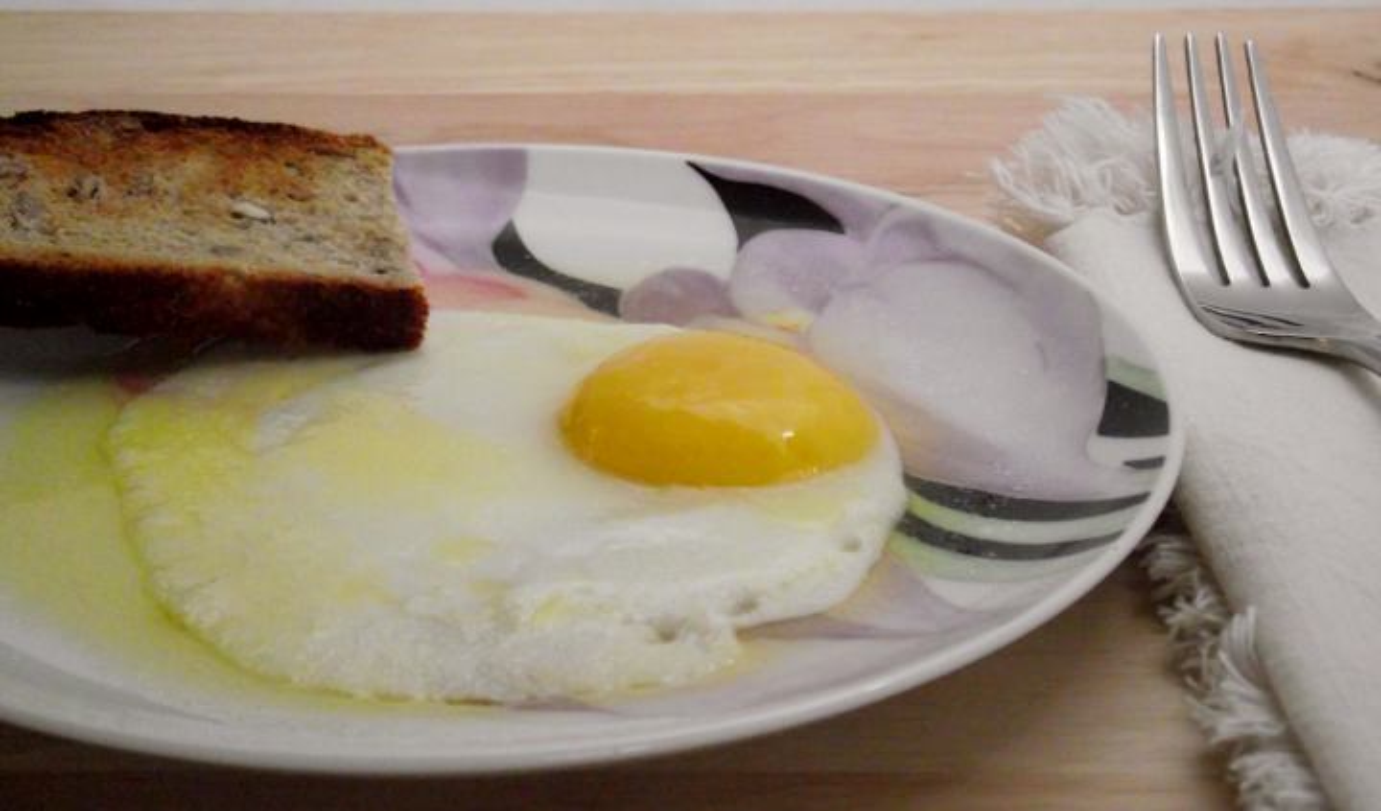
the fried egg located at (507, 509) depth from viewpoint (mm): 278
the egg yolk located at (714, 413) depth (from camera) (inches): 11.5
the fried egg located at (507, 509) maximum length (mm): 98
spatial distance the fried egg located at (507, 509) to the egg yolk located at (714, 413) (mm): 32
